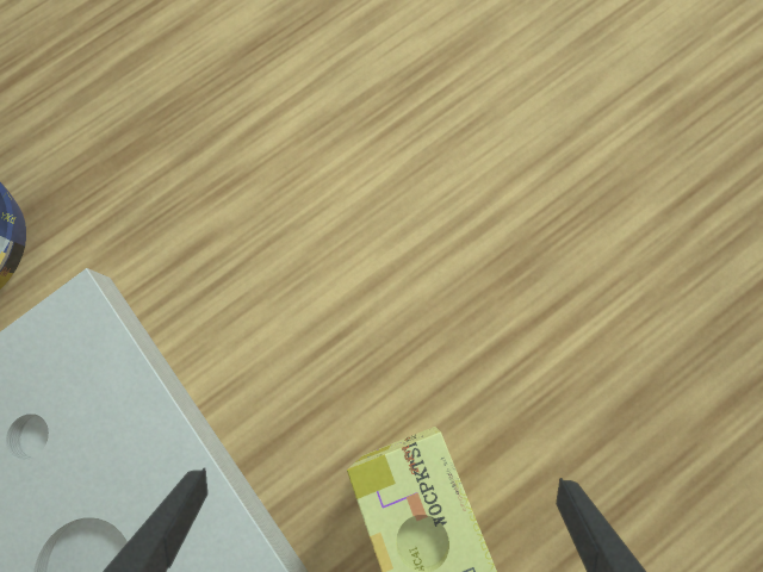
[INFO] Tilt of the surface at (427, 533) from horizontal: 0 degrees
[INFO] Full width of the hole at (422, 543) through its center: 0.019 meters
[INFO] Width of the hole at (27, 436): 0.021 meters
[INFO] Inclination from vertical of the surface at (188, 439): 89 degrees
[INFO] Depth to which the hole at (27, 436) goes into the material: 0.009 meters
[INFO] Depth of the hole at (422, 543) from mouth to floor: 0.007 meters
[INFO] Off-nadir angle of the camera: 14 degrees
